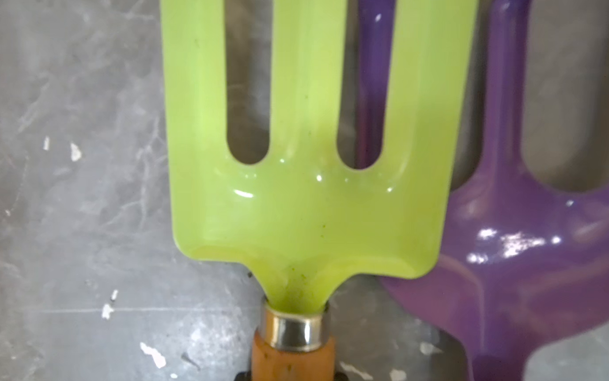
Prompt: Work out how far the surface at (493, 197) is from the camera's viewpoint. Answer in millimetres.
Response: 78

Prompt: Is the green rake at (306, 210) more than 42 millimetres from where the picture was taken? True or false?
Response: true

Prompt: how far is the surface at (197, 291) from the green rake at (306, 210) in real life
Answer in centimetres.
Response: 4.7

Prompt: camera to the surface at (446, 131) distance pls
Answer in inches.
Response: 2.8

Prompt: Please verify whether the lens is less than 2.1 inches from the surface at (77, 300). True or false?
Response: false

